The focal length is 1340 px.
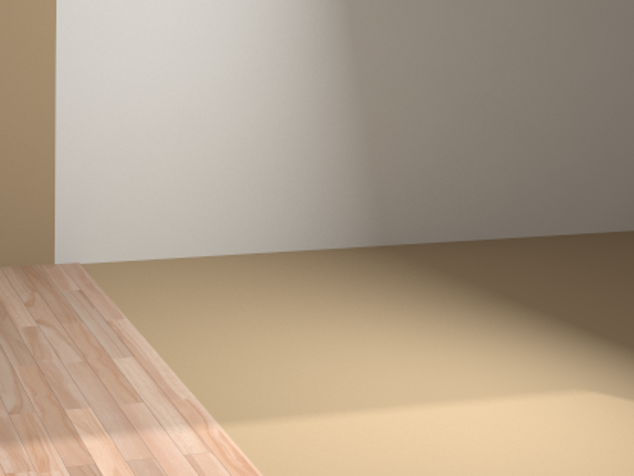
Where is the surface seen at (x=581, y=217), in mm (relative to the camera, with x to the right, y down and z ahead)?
(1275, -108, 6703)

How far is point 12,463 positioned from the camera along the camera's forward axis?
373cm

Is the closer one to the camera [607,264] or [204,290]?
[204,290]

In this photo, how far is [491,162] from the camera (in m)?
6.43

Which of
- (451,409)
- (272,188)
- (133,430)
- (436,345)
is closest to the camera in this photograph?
(133,430)

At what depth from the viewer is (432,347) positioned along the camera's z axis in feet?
16.1

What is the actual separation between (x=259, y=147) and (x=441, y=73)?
0.93m

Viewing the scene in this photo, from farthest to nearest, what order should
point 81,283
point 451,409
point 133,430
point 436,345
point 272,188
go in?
point 272,188 > point 81,283 > point 436,345 > point 451,409 > point 133,430

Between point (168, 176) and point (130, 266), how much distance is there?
0.42 metres

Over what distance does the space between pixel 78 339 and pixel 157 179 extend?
121 centimetres

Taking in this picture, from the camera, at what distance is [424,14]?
20.0 feet

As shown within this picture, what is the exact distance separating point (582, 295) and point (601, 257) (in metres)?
0.67

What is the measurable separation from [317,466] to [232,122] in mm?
2355

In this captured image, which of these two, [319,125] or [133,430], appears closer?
[133,430]

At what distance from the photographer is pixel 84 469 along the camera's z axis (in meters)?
3.72

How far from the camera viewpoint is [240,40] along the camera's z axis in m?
5.79

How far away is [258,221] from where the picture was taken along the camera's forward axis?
238 inches

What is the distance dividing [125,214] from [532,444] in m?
2.33

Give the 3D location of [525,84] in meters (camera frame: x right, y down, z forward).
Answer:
(0.97, -0.72, 6.40)

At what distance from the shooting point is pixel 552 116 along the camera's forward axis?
6.50 meters

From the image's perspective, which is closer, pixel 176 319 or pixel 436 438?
pixel 436 438

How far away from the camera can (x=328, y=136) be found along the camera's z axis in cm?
607

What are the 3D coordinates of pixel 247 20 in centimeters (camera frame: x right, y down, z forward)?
(-30, -94, 578)
